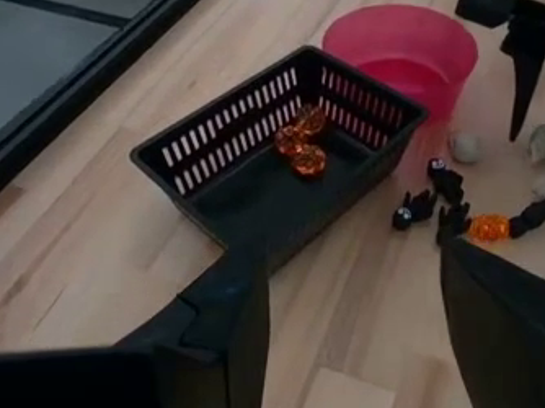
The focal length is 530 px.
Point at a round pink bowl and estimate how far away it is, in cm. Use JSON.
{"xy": [403, 41], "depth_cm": 44.6}
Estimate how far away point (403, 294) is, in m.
0.30
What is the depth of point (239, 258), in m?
0.09
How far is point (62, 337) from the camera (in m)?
0.29
